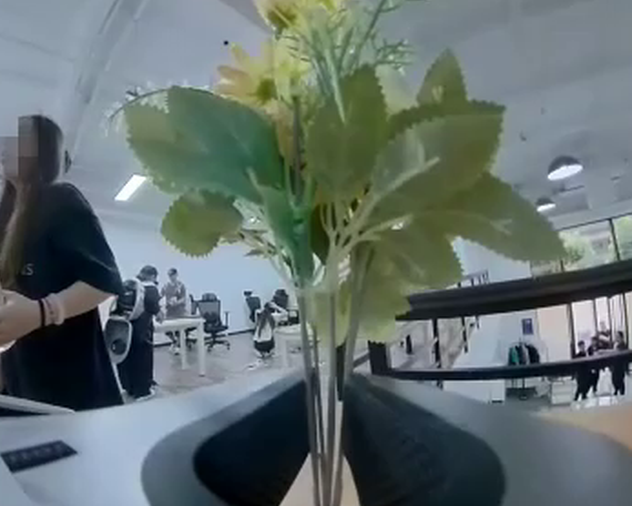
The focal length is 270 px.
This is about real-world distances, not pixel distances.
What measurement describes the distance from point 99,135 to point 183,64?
1.892m

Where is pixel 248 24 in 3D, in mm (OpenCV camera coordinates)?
(-657, -2080, 2019)

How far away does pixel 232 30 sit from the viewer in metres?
2.051

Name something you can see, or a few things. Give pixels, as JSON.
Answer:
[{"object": "thin stems", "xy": [325, 494]}]

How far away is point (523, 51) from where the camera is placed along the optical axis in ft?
7.154

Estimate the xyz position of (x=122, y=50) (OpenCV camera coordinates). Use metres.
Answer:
(-1.811, -1.806, 1.858)

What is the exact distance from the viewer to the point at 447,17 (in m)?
1.939

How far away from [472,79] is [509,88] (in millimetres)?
616

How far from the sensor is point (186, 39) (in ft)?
6.732

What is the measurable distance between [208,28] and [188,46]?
0.308 meters

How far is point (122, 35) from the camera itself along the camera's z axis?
5.575 ft

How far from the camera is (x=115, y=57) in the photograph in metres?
1.912

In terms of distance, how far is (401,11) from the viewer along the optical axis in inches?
75.96

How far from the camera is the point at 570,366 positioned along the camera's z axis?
1.613 ft
